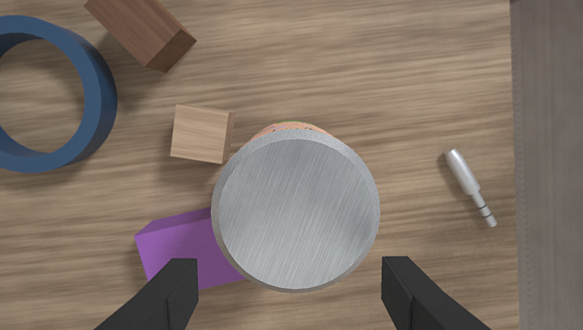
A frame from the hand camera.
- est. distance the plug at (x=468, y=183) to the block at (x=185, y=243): 19 cm
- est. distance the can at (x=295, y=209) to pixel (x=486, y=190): 18 cm
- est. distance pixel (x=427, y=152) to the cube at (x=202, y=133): 15 cm
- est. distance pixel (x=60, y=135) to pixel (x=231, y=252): 18 cm
